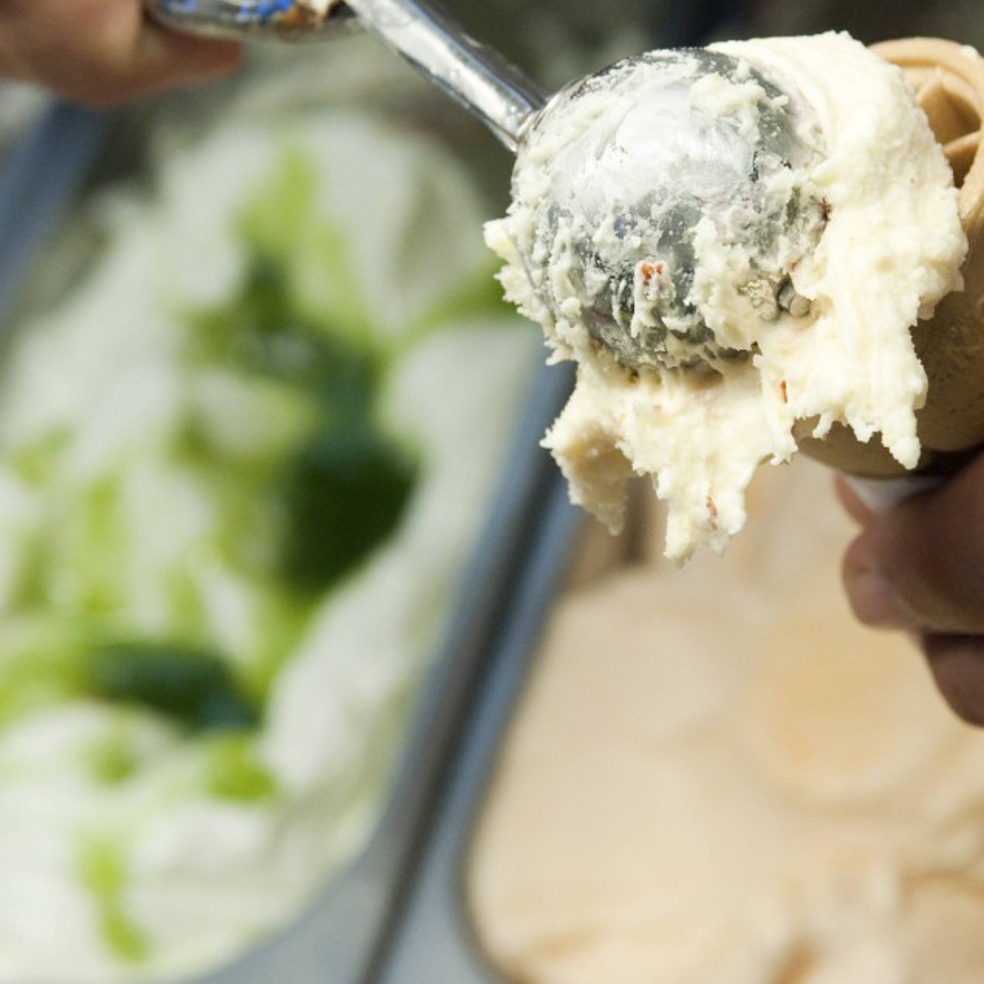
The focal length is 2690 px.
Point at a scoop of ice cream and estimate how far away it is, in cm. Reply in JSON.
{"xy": [751, 304], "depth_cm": 31.5}
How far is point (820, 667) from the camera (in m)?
0.508
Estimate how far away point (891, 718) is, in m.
0.492
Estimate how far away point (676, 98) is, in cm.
31.4
